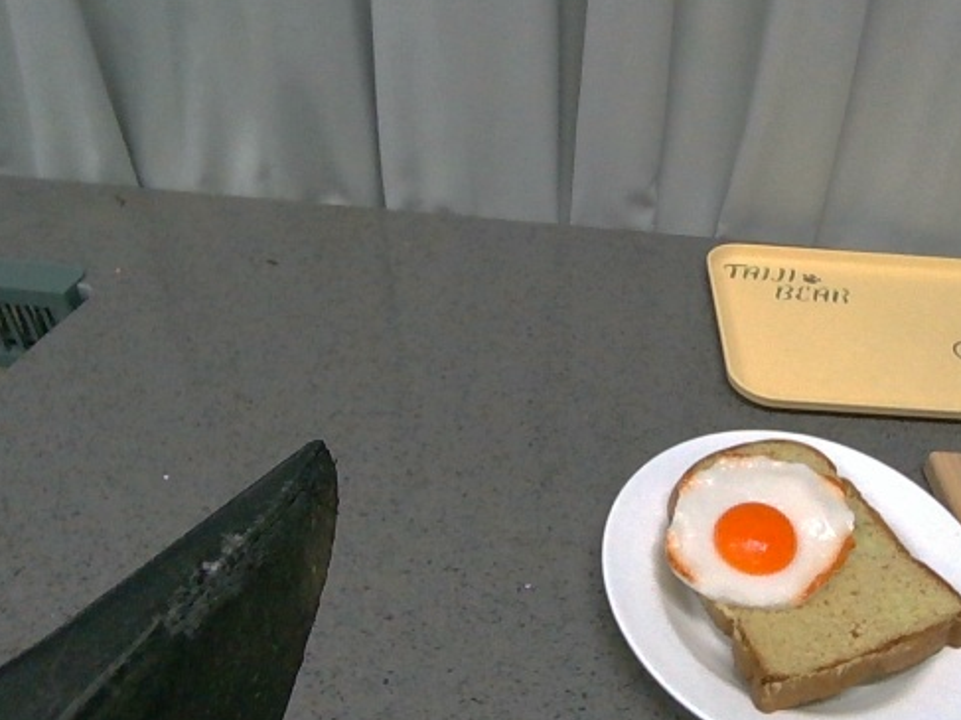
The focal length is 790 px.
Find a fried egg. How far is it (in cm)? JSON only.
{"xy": [760, 527], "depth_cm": 38.0}
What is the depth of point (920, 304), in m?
0.68
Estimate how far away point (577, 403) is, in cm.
54.2
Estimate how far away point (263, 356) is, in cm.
57.1
